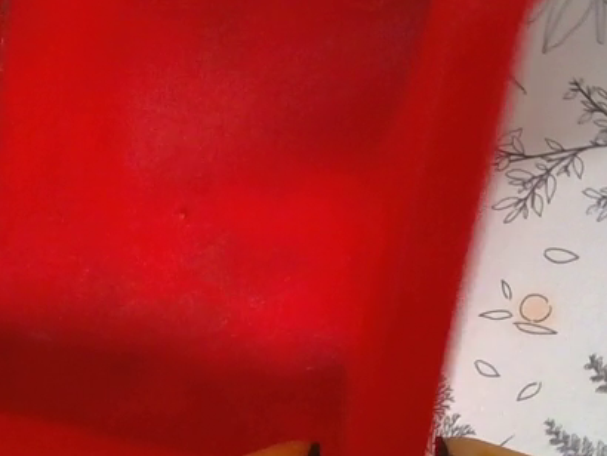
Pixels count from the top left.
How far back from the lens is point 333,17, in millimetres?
134 mm
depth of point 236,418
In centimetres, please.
15.2 cm
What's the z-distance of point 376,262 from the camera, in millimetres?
139 mm
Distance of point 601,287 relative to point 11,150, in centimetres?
14.7 cm
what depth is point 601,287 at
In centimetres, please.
13.2 cm
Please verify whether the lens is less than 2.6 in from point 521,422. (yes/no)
no
